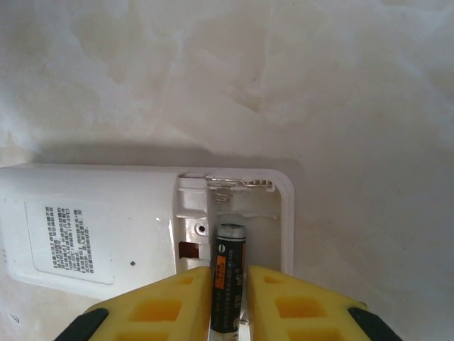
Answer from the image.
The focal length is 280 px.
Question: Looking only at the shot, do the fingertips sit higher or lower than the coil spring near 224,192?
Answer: Lower.

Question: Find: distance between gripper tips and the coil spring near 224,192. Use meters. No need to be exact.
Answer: Approximately 0.03m.

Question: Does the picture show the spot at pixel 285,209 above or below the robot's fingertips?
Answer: Above.

